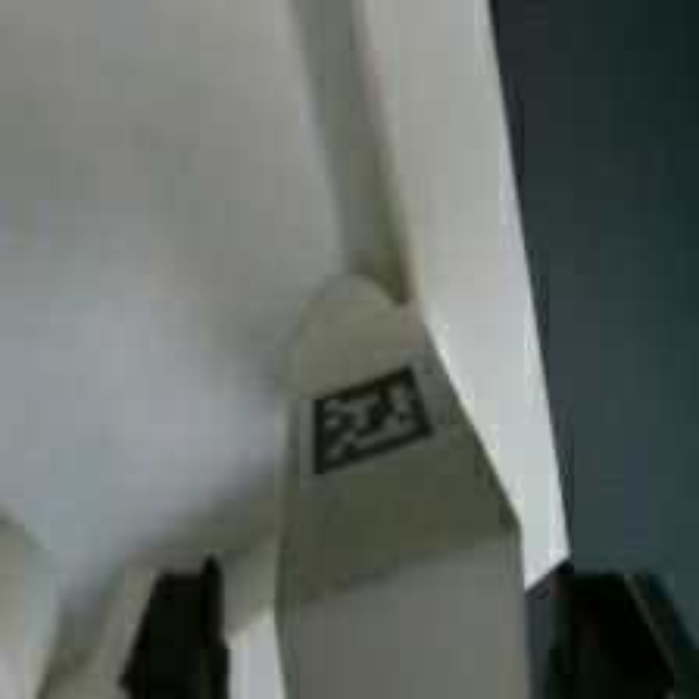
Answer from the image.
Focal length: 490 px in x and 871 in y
**Question:** Answer this for the image: the spot at (472,185) closer to the camera than the spot at (613,344)?
**Answer:** Yes

**Question:** What distance is the spot at (132,148) from the camera at (cm)? A rough figure will do.
**Answer:** 13

**Question:** camera to the spot at (185,42) distance pls
(in cm) A rough figure will do.
**Answer:** 13

**Question:** Find the distance between the spot at (107,79) and the camera. (in cm) A rough figure will do.
**Answer:** 13

**Question:** If you stretched a string from the spot at (185,42) straight to the spot at (613,344), how long would it be (cm)? A rough figure will do.
**Answer:** 14

**Question:** Estimate depth: the spot at (76,48). (in cm) A rough figure will do.
**Answer:** 13

**Question:** Please report the distance between the lens and the spot at (522,98). (in cm) A rough figure will do.
**Answer:** 14

